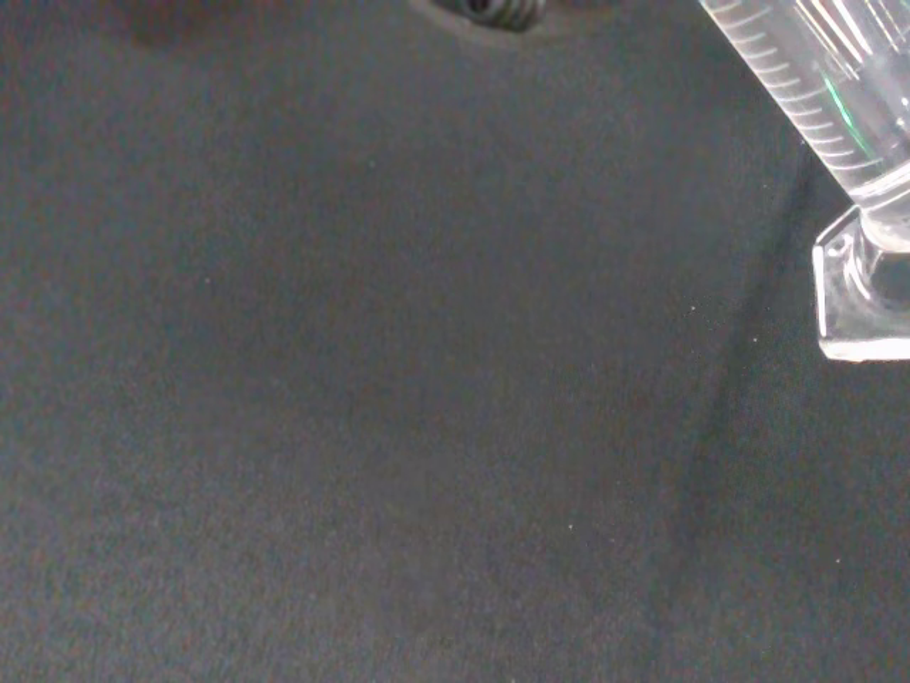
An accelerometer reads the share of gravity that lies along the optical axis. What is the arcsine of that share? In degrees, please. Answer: about 82°
